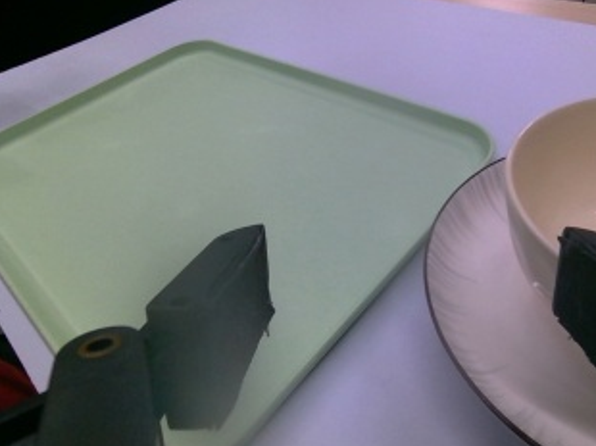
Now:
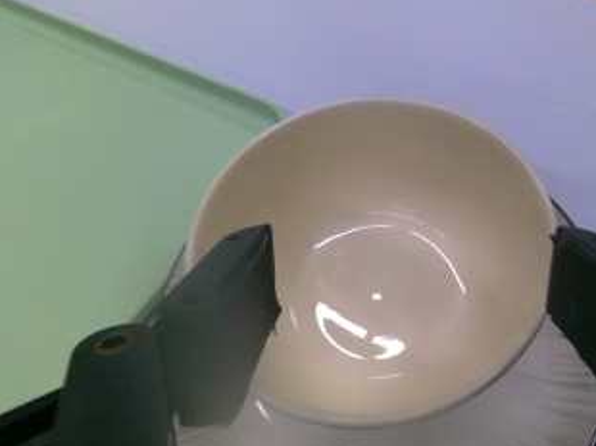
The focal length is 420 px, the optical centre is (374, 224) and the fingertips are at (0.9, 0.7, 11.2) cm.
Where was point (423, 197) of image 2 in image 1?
out of view
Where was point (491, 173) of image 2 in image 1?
out of view
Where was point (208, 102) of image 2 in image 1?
[411, 124]
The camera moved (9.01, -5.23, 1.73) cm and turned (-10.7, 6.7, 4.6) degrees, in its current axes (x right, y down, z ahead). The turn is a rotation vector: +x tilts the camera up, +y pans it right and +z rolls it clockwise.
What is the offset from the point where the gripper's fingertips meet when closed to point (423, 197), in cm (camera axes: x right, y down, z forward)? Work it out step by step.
Same point in image 1: out of view, so can't triangulate
Depth by eye ≈ 17.8 cm
Right of the camera = (x - centre x) * depth / focal length = (423 - 374) * 17.8 / 420 = 2.1 cm
Down from the camera = (y - centre y) * depth / focal length = (197 - 224) * 17.8 / 420 = -1.1 cm
From the fingertips = (right, down, depth) - fingertips = (2.1, -1.1, 17.8) - (0.9, 0.7, 11.2) = (1.2, -1.8, 6.6) cm
Would closing now pinch that exact spot? no
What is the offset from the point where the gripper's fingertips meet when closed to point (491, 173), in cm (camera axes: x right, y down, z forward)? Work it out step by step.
Same point in image 1: out of view, so can't triangulate
Depth by eye ≈ 15.9 cm
Right of the camera = (x - centre x) * depth / focal length = (491 - 374) * 15.9 / 420 = 4.4 cm
Down from the camera = (y - centre y) * depth / focal length = (173 - 224) * 15.9 / 420 = -1.9 cm
From the fingertips = (right, down, depth) - fingertips = (4.4, -1.9, 15.9) - (0.9, 0.7, 11.2) = (3.5, -2.6, 4.7) cm
Would closing now pinch that exact spot? no
